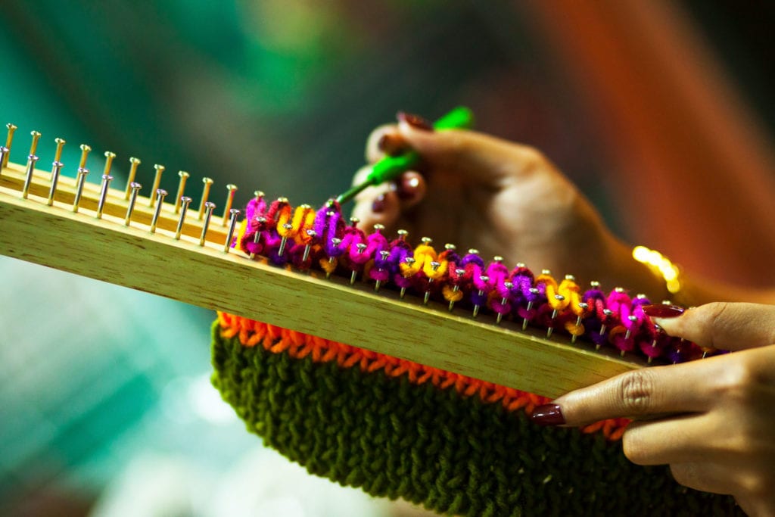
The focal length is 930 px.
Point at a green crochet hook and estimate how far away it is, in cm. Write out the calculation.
Pixel: (408, 157)
Opposite edges: (340, 202), (470, 110)
Size in the image = sqrt((470 - 340)^2 + (202 - 110)^2) = 159 px
True size ≈ 8.5 cm
Depth = focal length * true size / size in the image = 930 * 8.5 / 159 = 49.7 cm
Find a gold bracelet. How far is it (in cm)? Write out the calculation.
Pixel: (659, 266)
Opposite edges: (636, 246), (680, 286)
Size in the image = sqrt((680 - 636)^2 + (286 - 246)^2) = 59 px
True size ≈ 3.2 cm
Depth = focal length * true size / size in the image = 930 * 3.2 / 59 = 50.4 cm
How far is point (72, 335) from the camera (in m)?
0.471
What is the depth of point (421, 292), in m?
0.364
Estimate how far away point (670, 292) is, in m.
0.484
